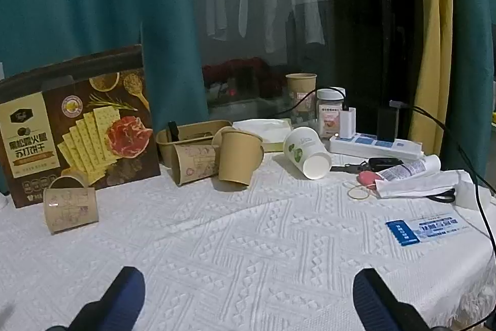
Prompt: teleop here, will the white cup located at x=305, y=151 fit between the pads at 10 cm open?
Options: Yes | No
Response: Yes

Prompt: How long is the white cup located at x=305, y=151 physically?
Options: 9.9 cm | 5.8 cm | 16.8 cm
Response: 9.9 cm

